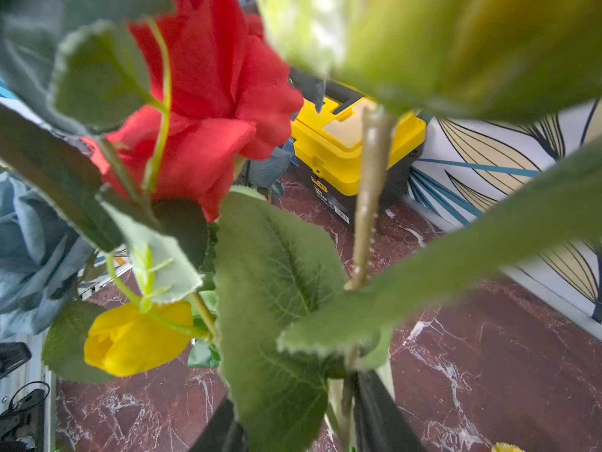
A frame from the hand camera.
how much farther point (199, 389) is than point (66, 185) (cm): 33.6
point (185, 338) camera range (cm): 13.5
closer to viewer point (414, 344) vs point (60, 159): point (60, 159)
